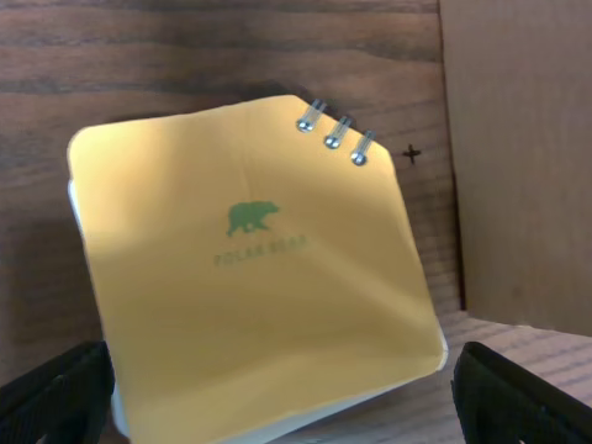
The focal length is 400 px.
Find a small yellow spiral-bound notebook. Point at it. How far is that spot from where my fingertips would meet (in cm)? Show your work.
Where the fingertips would meet: at (276, 364), depth ≈ 9.5 cm
Small yellow spiral-bound notebook: at (270, 322), depth ≈ 10.6 cm
Ahead = object depth − fingertip depth = 10.6 − 9.5 = 1.1 cm
Right of the fingertips ≈ -0.2 cm
Down from the fingertips ≈ -0.7 cm
Total distance = √(ahead² + right² + down²) = √(1.1² + (-0.2)² + (-0.7)²) = 1.3 cm
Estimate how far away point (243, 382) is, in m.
0.102
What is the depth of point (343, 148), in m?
0.121
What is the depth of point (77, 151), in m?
0.110
